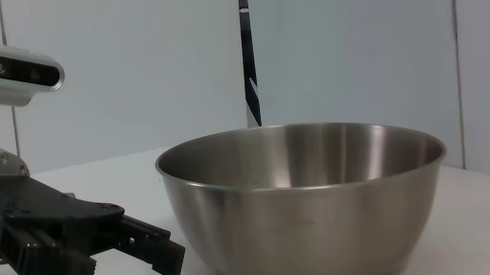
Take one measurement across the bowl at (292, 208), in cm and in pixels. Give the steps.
Actual size: about 18.1 cm
Opposite edges: (173, 208), (431, 208)
Size in pixels = 431 - 173 = 258 px
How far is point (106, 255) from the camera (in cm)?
52.0
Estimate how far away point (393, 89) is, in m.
0.751
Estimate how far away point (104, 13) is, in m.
0.904
